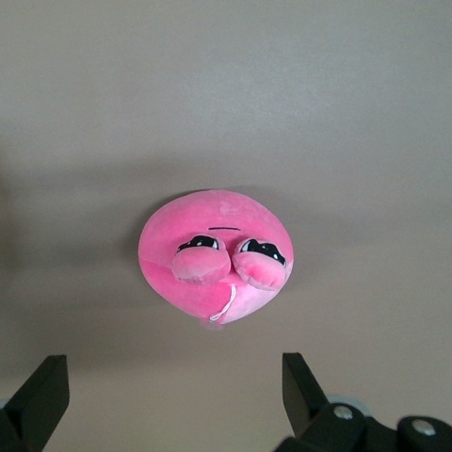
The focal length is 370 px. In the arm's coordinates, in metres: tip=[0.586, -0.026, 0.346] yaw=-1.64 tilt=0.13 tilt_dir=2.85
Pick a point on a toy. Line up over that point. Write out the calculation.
Toy: pixel (216, 255)
Where the gripper would land: (190, 244)
Error right in the image ≈ 0.023 m
Error up in the image ≈ -0.006 m
Image right, in the arm's axes = (cos(yaw), sin(yaw)) = (cos(-1.64), sin(-1.64)) = (-0.069, -0.998)
Image up, in the arm's axes = (-sin(yaw), cos(yaw)) = (0.998, -0.069)
Move = error right * image right + error up * image up = 0.023 * (-0.069, -0.998) + (-0.006) * (0.998, -0.069) = (-0.008, -0.023) m
Target = tip + move = (0.586, -0.026) + (-0.008, -0.023) = (0.578, -0.049) m
Distance to move = sqrt((-0.008)^2 + (-0.023)^2) = 0.024 m
Lined up to begin with (within 0.02 m)? 0.024 >= 0.02, so no
